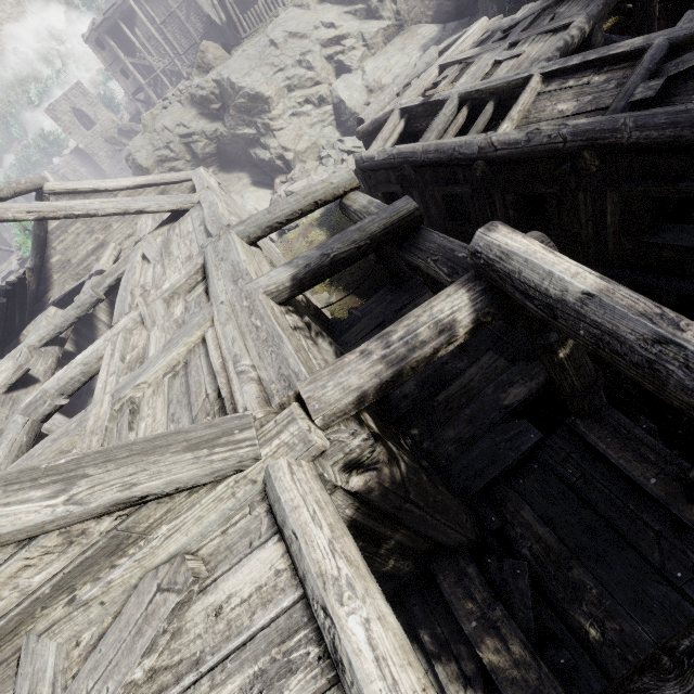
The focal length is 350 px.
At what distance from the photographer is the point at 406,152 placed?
29.2ft

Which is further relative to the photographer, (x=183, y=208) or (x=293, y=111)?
(x=293, y=111)

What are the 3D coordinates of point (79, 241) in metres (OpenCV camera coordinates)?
(-9.95, -3.94, 12.92)

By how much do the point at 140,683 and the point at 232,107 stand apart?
23.0 meters

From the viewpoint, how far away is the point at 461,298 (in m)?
2.77

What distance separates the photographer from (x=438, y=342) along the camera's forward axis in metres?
2.72

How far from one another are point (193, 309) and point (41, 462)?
3.27m

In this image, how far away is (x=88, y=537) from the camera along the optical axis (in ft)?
7.68

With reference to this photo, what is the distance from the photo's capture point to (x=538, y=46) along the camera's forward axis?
333 inches

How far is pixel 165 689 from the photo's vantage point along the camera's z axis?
2.18 meters

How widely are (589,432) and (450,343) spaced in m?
2.67

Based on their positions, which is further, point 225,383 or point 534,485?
point 534,485

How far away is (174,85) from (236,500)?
5282cm

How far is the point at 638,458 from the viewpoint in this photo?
149 inches

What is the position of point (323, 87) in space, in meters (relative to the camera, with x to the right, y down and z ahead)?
(-1.27, -14.09, 18.83)

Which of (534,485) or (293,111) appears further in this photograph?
(293,111)

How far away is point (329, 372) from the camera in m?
2.75

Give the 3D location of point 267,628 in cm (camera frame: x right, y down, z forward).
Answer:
(-49, 172, 212)

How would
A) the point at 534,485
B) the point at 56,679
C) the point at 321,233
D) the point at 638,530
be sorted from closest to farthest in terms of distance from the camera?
1. the point at 56,679
2. the point at 638,530
3. the point at 534,485
4. the point at 321,233

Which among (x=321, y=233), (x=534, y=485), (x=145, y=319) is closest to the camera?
(x=534, y=485)

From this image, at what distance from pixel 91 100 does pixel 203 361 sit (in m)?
62.3

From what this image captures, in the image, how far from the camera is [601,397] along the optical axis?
401 cm

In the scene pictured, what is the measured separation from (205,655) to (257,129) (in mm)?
22355
